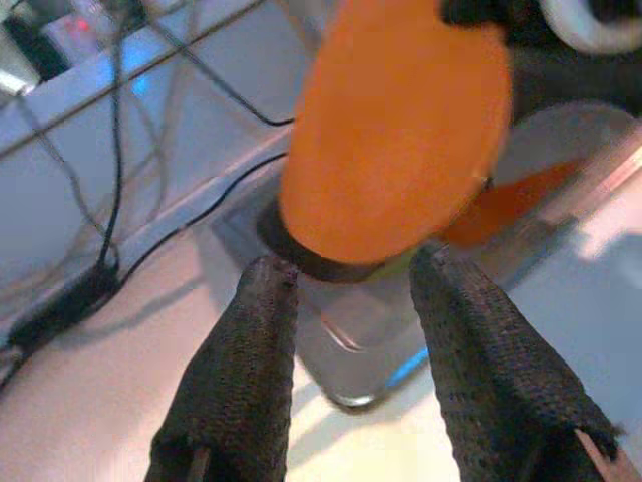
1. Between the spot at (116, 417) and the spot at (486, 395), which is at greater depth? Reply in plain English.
It would be the spot at (116, 417).
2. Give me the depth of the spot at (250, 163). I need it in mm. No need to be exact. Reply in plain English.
597mm, roughly.
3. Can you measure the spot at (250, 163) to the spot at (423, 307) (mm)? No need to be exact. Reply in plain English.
That's roughly 538mm.
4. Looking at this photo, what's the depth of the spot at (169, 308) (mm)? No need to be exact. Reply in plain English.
Close to 392mm.
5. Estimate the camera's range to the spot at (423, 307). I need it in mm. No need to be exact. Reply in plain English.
Around 91mm.
